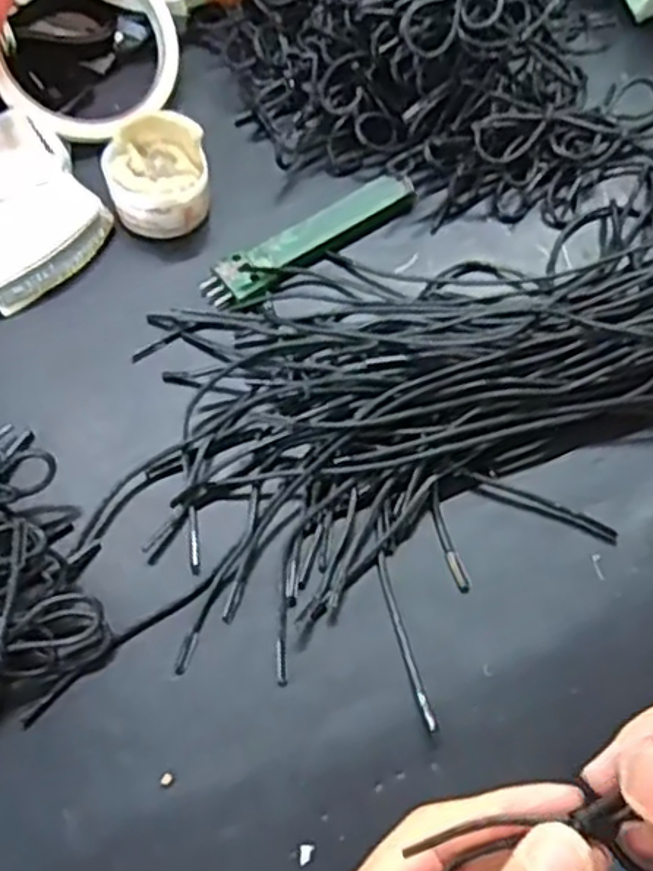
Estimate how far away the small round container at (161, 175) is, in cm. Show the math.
Edges: (161, 110), (161, 240)
Real size across the view: about 6.0 cm
Size in the image = 240 - 110 = 130 px
Focal length: about 880 px
Depth = focal length * real size / size in the image = 880 * 6.0 / 130 = 40.6 cm
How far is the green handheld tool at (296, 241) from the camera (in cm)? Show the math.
Edges: (206, 298), (410, 182)
Real size across the view: about 10.7 cm
Size in the image = sqrt((410 - 206)^2 + (298 - 182)^2) = 235 px
Depth = focal length * real size / size in the image = 880 * 10.7 / 235 = 40.1 cm
